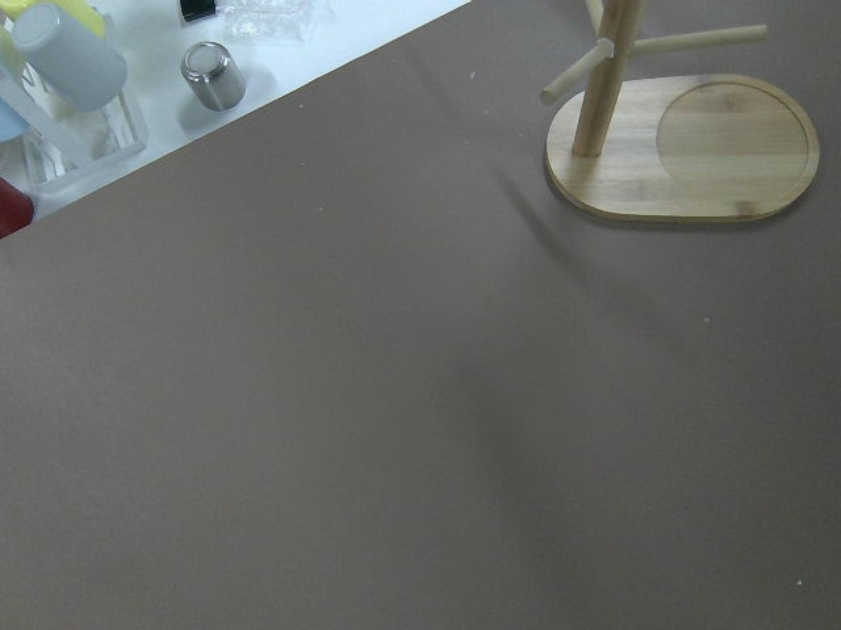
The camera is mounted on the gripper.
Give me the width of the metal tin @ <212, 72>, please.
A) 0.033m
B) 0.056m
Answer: B
